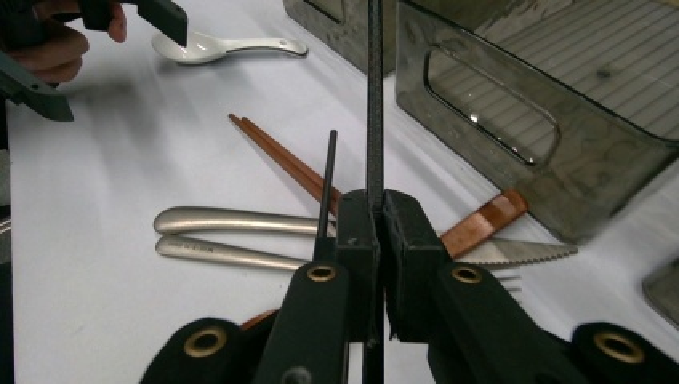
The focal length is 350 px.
**How far into the scene is the serrated knife near (518, 255), counting from the camera?
1: 0.172 m
2: 0.327 m**
1: 0.172 m

**Pixel (614, 72) is it farther from camera than the white ceramic spoon near (216, 45)?
1: No
2: Yes**
1: No

**closest to cam between pixel (205, 66) and pixel (130, 244)?
1: pixel (205, 66)
2: pixel (130, 244)**
2: pixel (130, 244)

**Pixel (71, 290) is how far from the camera?
1: 0.110 m
2: 0.195 m
3: 0.062 m**
2: 0.195 m

**Range to pixel (224, 18)?
1: 1.821 m
2: 1.057 m
3: 0.613 m
4: 0.356 m**
4: 0.356 m

